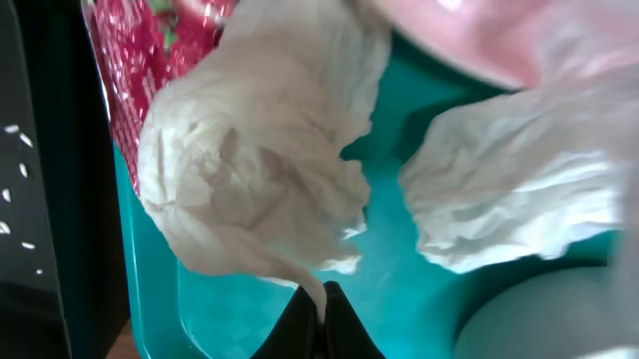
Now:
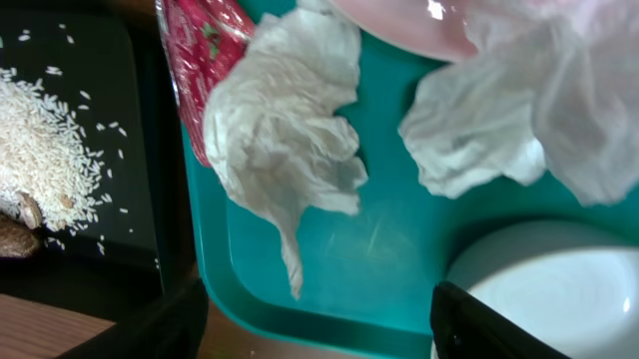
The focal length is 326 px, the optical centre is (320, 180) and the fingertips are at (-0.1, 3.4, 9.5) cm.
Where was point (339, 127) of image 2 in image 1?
[349, 173]
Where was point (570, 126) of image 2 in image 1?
out of view
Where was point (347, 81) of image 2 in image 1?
[364, 101]
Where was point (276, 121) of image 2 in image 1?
[266, 151]
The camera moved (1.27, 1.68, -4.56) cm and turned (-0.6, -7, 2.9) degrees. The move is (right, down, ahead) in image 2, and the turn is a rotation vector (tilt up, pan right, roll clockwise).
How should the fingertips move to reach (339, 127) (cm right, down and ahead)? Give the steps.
In image 1: (349, 173)
Lens distortion: small
Corrected for the turn = (349, 173) rotated by (0.6, 7, -2.9) degrees = (389, 167)
Parallax in x = 389 - 339 = 50 px
Pixels from centre = 389 - 320 = 69 px
Depth = (focal length * move right - pixels from centre * move ahead) / parallax = (326 * 1.27 - 69 * (-4.56)) / 50 = (414.02 - (-314.64)) / 50 = 728.66 / 50 = 14.6 cm
Right of the camera = (x - centre x) * depth / focal length = (339 - 320) * 14.6 / 326 = 0.9 cm
Down from the camera = (y - centre y) * depth / focal length = (127 - 180) * 14.6 / 326 = -2.4 cm
Offset = (right, down, depth) - fingertips = (0.9, -2.4, 14.6) - (-0.1, 3.4, 9.5) = (1.0, -5.8, 5.1) cm
If I closed now, would that point be between the fingertips? no
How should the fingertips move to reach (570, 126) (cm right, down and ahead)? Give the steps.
In image 1: out of view, so can't triangulate
Depth ~ 11.1 cm
Right of the camera = (x - centre x) * depth / focal length = (570 - 320) * 11.1 / 326 = 8.5 cm
Down from the camera = (y - centre y) * depth / focal length = (126 - 180) * 11.1 / 326 = -1.8 cm
Offset = (right, down, depth) - fingertips = (8.5, -1.8, 11.1) - (-0.1, 3.4, 9.5) = (8.6, -5.2, 1.6) cm
If I closed now, would that point be between the fingertips? no
